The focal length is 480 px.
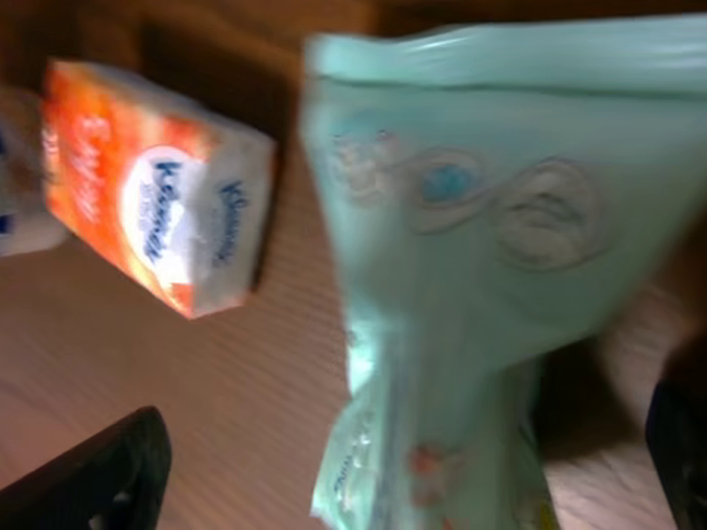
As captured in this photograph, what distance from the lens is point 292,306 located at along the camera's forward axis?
14.6 cm

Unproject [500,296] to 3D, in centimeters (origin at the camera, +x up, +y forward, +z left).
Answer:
(-0.6, 8.7, -2.7)

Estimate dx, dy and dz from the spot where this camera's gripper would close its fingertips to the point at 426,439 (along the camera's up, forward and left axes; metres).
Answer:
(0.004, -0.012, -0.005)

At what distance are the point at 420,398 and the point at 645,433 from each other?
0.051m

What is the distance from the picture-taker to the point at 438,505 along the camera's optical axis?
8.1cm

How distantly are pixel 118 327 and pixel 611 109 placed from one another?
19.7 cm

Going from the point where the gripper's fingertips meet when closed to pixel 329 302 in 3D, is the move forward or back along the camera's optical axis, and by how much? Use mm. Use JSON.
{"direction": "forward", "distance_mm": 43}

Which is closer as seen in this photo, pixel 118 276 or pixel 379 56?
pixel 379 56

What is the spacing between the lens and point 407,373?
85mm

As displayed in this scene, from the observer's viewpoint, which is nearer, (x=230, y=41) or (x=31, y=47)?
(x=230, y=41)

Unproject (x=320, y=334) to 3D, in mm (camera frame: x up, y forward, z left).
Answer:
(-21, 142, 9)

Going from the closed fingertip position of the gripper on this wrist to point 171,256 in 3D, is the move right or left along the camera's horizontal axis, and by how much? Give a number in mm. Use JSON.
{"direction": "left", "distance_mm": 55}

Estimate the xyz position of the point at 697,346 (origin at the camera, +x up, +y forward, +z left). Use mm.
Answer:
(-16, 87, -67)

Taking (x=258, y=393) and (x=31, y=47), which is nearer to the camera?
(x=258, y=393)

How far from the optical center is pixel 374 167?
0.307 feet

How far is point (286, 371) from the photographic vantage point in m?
0.153

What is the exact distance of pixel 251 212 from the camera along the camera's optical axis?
0.137 m

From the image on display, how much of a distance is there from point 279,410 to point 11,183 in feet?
0.404

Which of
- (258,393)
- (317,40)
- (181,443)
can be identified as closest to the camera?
(317,40)

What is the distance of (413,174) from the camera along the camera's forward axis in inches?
3.56

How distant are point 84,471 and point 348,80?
8.6 cm

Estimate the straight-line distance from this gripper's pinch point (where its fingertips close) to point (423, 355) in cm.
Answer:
2.1

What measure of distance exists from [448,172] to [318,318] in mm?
68

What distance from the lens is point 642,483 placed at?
3.82 inches

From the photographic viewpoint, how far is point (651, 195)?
8.2 centimetres

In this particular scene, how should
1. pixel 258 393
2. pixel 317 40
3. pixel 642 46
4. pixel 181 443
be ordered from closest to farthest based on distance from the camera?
pixel 642 46 < pixel 317 40 < pixel 258 393 < pixel 181 443

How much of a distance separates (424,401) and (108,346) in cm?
17.5
